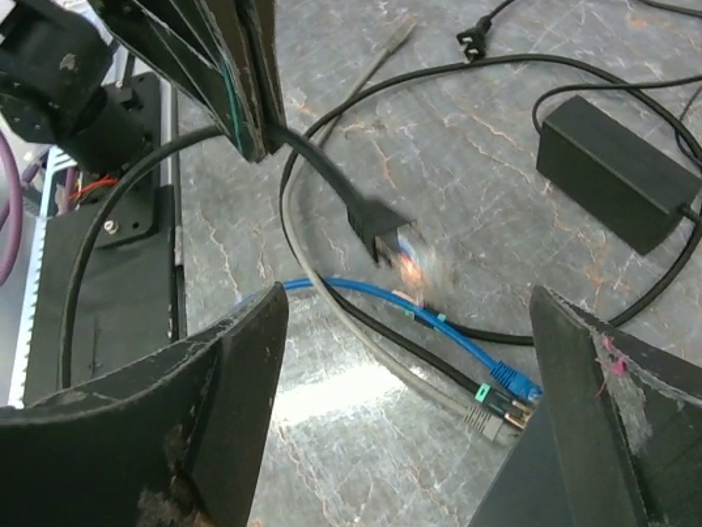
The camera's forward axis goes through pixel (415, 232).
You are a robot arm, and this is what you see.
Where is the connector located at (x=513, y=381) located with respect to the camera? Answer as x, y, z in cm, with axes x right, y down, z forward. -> (6.0, 9.1, 31.3)
